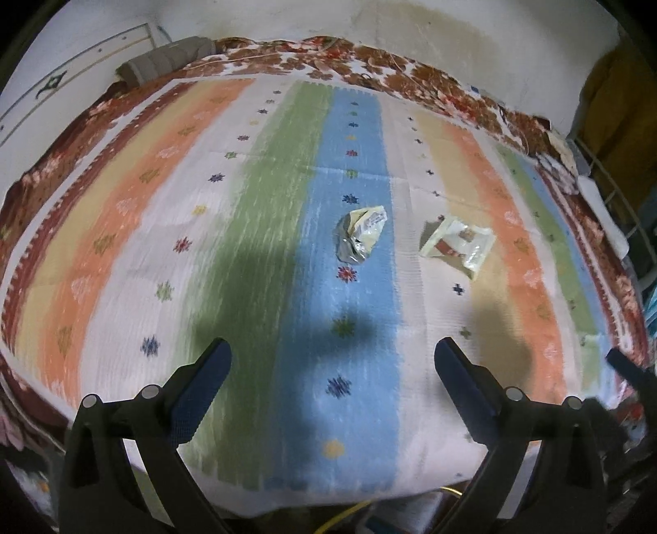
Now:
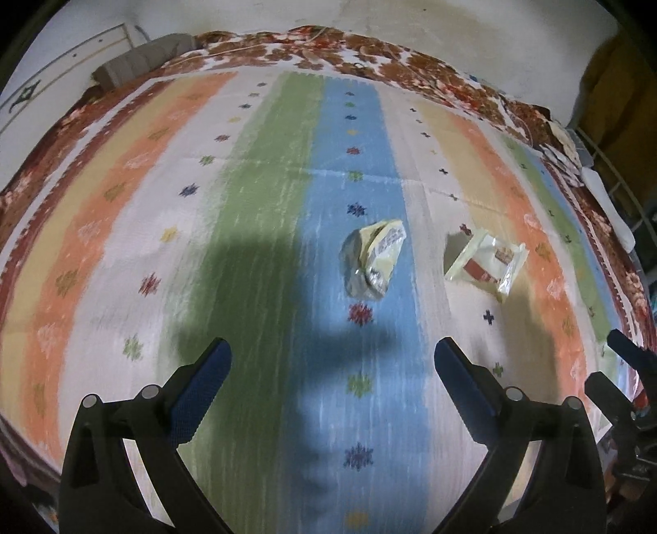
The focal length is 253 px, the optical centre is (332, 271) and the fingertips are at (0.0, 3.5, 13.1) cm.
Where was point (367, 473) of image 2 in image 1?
[345, 403]
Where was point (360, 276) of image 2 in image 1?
[347, 244]
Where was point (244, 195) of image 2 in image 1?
[262, 183]
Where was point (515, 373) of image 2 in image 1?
[483, 341]
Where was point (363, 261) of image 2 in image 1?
[350, 233]
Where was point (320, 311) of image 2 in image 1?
[315, 270]
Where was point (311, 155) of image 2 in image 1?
[317, 156]
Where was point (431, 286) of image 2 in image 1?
[407, 259]
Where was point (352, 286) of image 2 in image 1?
[341, 253]
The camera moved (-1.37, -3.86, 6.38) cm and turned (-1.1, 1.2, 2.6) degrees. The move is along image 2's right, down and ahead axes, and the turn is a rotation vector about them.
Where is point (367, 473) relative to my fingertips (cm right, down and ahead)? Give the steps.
In image 1: (345, 403)
Lens distortion: too large to triangulate
Depth ≈ 14.4 cm
Right of the camera ≈ 2.6 cm
Down from the camera ≈ 15.2 cm
Offset = (right, down, depth) - fingertips = (2.6, 15.2, 14.4) - (0.0, 3.5, 13.1) = (2.6, 11.7, 1.3) cm
Would the fingertips close on that exact spot? no
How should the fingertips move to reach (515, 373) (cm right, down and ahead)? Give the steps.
In image 1: (483, 341)
Lens distortion: too large to triangulate
Depth ≈ 19.9 cm
Right of the camera ≈ 19.4 cm
Down from the camera ≈ 10.8 cm
Offset = (right, down, depth) - fingertips = (19.4, 10.8, 19.9) - (0.0, 3.5, 13.1) = (19.4, 7.3, 6.8) cm
Would the fingertips close on that exact spot? no
